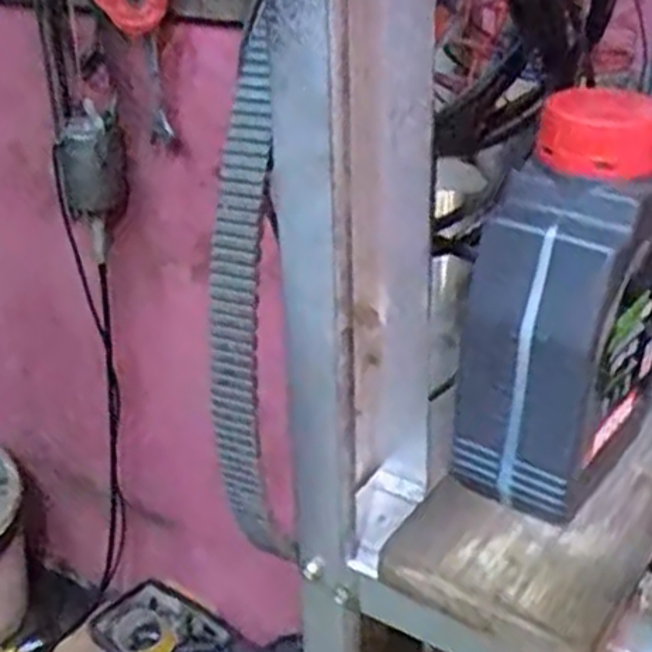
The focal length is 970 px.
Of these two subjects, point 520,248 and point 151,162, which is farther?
point 151,162

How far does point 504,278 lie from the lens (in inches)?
16.90

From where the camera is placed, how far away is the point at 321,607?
19.66 inches

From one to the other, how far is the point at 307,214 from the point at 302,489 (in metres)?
0.143

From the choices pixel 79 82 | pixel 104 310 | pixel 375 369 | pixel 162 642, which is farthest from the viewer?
pixel 162 642

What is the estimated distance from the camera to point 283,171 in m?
0.392

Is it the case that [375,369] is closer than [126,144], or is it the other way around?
[375,369]

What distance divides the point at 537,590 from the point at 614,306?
0.420 feet

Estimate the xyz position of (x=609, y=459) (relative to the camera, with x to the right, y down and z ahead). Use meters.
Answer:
(0.145, 0.069, 0.508)

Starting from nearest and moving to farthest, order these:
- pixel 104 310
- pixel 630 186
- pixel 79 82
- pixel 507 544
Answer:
pixel 630 186 < pixel 507 544 < pixel 79 82 < pixel 104 310

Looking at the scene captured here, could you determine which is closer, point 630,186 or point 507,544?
point 630,186

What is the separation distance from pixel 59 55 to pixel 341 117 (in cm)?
90.7

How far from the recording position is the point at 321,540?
47.6 centimetres

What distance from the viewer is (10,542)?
1615 mm

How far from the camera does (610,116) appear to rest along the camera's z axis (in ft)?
1.353

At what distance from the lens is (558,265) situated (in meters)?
0.412

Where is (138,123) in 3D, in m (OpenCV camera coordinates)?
(-0.234, -0.253, 1.194)

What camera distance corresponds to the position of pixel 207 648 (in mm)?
1593

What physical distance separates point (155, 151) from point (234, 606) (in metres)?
0.895

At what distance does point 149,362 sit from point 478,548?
1.068 m

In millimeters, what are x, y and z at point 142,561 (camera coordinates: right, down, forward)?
(-319, 410, 1678)

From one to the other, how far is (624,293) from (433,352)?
104mm

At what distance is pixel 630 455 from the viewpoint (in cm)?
51.2
